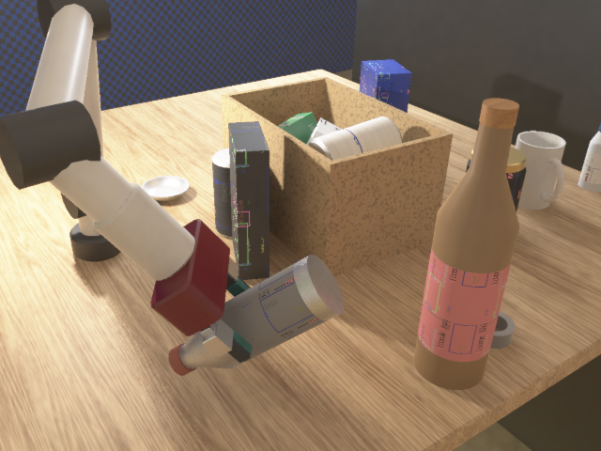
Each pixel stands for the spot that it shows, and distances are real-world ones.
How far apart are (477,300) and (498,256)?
0.051 meters

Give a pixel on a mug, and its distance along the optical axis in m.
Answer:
(541, 168), 0.963 m

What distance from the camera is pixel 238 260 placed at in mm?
789

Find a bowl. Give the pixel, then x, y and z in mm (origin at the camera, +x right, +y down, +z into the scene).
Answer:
[165, 187], at (-231, -65, 1027)

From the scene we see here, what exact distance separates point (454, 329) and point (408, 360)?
9.6 centimetres

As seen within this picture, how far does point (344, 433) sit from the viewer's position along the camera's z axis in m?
0.591

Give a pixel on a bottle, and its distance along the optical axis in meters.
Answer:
(470, 259), 0.566 meters

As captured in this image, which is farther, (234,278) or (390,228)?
(390,228)

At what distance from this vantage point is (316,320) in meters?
0.549

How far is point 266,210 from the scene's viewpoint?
75.9 cm

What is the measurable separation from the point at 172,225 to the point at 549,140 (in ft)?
2.376

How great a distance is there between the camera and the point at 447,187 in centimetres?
106.3

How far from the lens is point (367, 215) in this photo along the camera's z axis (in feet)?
2.629

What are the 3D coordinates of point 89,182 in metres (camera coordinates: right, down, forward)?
(-0.165, -0.033, 0.465)

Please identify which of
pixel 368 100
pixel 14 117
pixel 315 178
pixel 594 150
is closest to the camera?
pixel 14 117

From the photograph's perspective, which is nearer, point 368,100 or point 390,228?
point 390,228

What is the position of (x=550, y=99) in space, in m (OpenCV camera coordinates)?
(0.519, -0.262, 1.279)

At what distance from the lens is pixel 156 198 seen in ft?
3.192

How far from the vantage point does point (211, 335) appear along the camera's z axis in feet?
1.712

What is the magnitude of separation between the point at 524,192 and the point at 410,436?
53.9 cm
